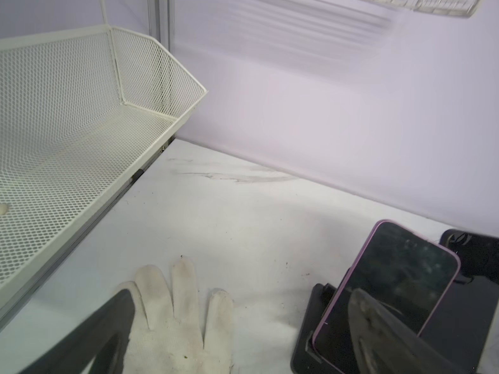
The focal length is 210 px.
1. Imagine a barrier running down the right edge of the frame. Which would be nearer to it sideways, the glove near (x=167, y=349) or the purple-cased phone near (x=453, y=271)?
The purple-cased phone.
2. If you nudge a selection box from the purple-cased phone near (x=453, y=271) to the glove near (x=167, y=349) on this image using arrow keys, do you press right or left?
Left.
